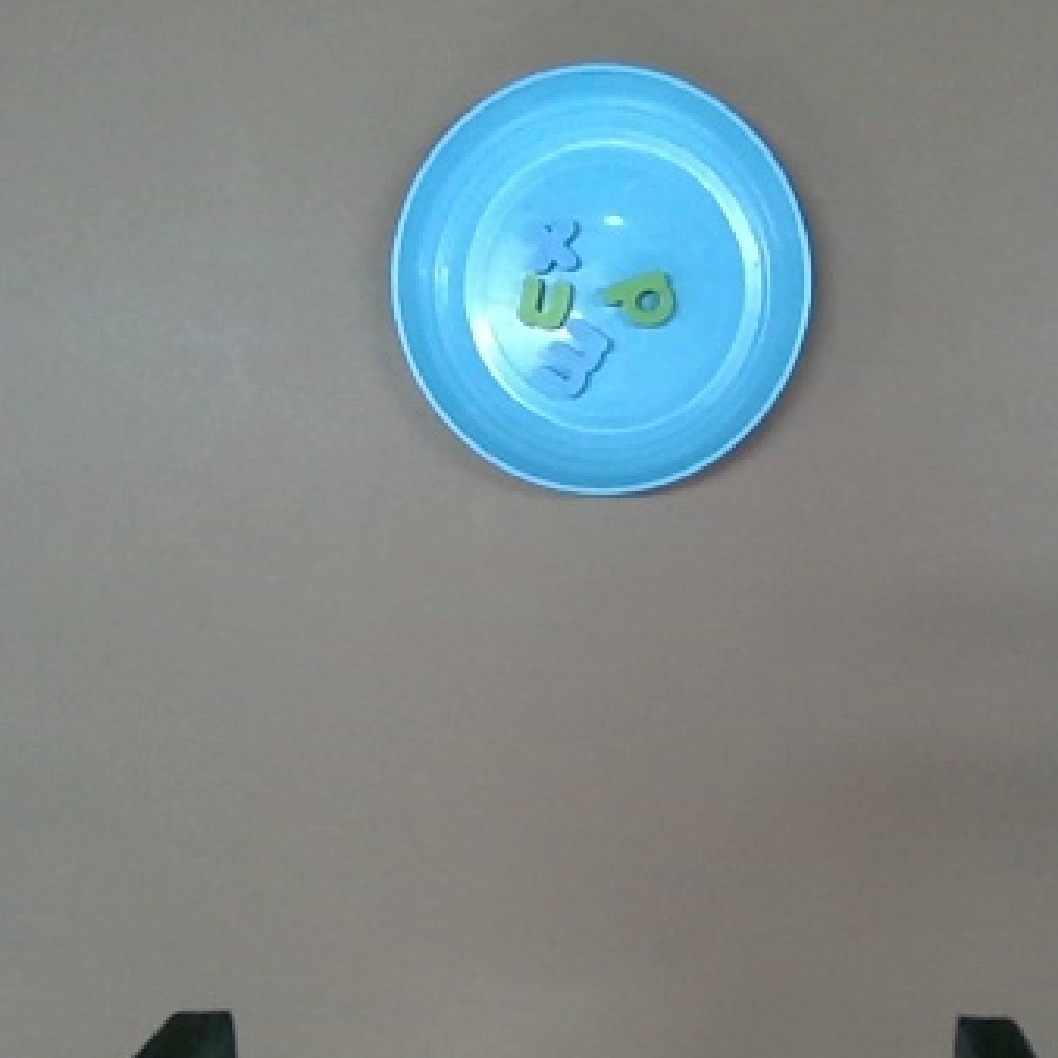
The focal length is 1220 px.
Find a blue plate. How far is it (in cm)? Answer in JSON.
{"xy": [602, 236], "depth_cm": 58.9}
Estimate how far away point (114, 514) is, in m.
0.62
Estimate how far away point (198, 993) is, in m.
0.66
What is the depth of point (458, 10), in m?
0.58
